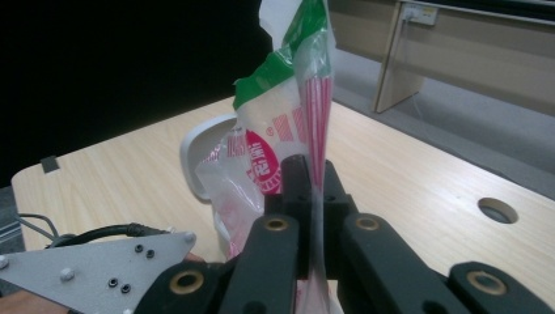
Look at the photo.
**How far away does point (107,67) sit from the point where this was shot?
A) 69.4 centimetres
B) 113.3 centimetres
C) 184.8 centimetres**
A)

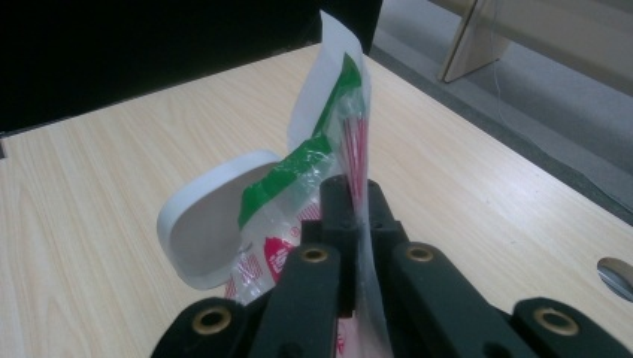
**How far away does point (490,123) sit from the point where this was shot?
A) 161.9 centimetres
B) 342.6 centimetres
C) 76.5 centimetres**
A)

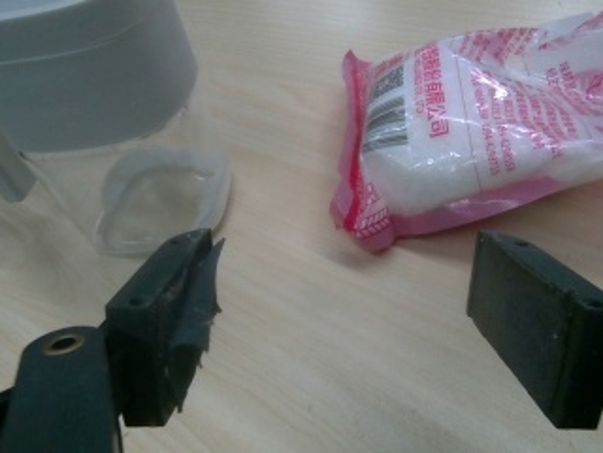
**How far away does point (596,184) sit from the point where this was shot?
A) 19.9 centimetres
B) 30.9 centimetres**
A)

